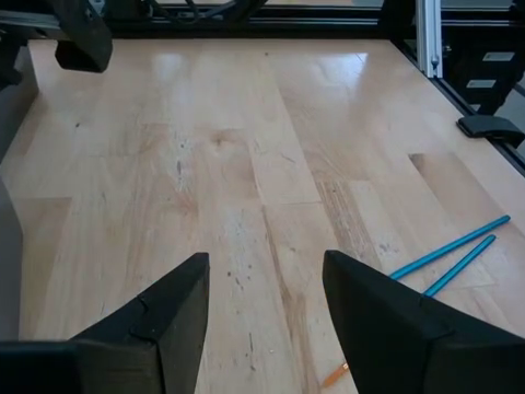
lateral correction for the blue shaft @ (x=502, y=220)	Right
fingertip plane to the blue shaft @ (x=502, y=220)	0.144 m
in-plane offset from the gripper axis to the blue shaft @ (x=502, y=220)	Right 0.191 m, down 0.047 m
